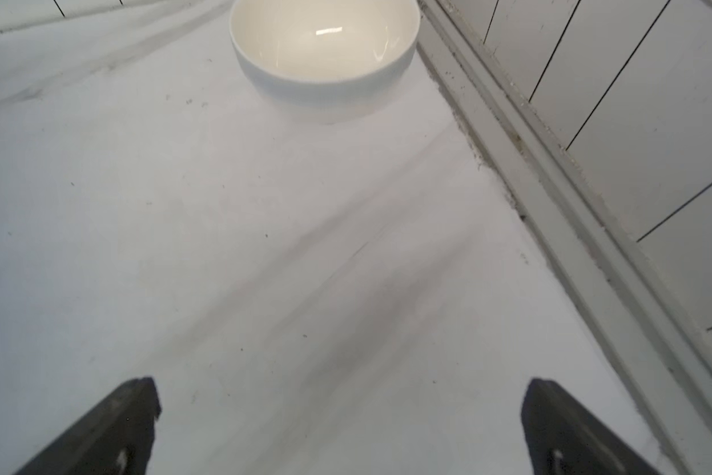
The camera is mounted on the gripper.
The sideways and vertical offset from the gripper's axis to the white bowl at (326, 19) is 0.6 in left and 2.3 in up.
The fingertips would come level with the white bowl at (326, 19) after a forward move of 11.2 in.
